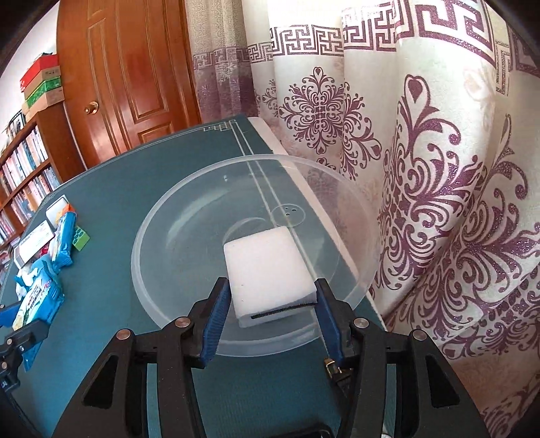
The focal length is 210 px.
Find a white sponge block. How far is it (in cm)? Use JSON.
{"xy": [267, 270], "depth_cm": 11.5}
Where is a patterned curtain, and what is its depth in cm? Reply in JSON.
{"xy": [439, 202], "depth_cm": 7.7}
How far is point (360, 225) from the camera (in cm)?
17.5
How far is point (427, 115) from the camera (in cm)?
6.2
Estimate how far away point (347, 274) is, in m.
0.169
